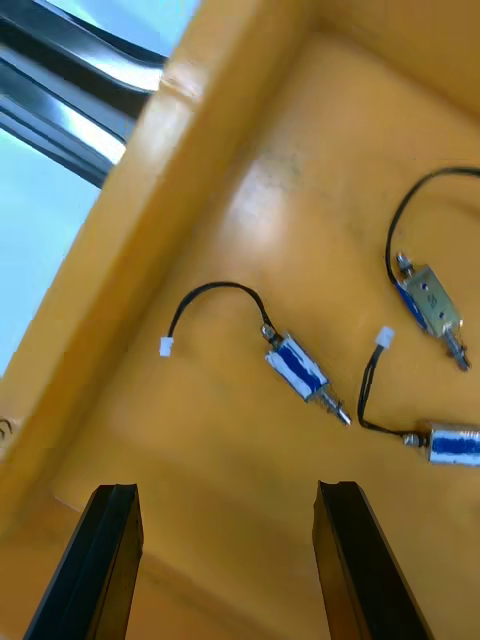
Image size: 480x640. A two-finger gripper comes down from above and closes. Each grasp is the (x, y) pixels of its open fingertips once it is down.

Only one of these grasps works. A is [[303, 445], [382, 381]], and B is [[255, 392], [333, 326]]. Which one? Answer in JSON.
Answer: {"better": "B", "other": "blocked"}

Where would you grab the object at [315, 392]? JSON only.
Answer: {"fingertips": [[276, 388], [327, 352]]}

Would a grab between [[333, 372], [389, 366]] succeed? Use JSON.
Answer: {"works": true}

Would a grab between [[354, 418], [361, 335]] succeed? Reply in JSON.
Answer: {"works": false, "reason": "too_narrow"}

